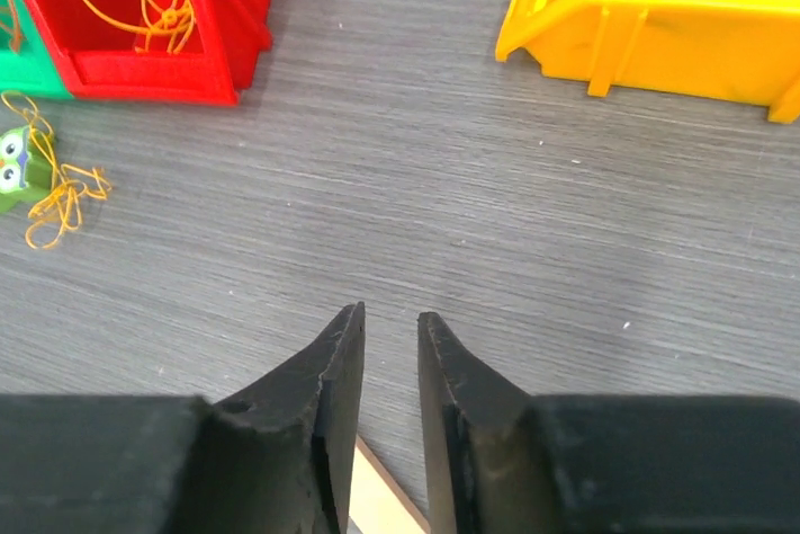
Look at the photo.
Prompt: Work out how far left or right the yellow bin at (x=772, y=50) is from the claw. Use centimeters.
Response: 16.1 cm right

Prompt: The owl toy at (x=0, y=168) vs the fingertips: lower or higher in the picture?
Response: higher

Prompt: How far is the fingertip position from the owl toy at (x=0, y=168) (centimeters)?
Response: 33.1 cm

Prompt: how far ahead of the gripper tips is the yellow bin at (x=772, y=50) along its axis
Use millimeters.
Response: 119 mm

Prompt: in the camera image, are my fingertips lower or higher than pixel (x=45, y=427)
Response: higher

